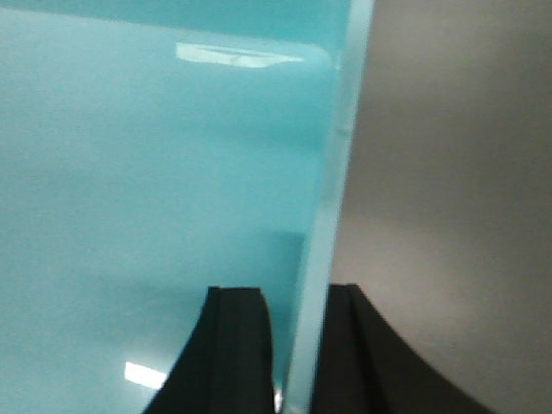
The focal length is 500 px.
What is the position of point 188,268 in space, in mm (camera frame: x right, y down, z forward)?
(-35, 24, 199)

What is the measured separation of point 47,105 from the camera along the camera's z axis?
0.201 meters

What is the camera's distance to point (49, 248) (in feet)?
0.649

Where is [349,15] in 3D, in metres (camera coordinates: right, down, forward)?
(0.017, -0.045, 0.115)

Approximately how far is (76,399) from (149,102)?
0.117m

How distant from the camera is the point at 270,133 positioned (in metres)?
0.202

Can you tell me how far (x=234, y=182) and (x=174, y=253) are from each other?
0.037 meters

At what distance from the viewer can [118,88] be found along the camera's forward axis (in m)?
0.200

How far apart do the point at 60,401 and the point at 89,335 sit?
0.026 meters

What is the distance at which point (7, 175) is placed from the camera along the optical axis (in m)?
0.201

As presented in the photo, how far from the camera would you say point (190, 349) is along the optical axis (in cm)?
9.2

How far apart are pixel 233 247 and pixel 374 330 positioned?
11.3 centimetres

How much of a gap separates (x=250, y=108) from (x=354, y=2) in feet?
0.310

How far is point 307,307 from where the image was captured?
0.093 m

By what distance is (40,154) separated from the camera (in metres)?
0.200

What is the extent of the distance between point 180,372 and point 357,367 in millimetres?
30

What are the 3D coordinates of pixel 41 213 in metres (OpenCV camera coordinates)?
(-0.092, 0.002, 0.199)

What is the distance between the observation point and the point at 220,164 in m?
0.199
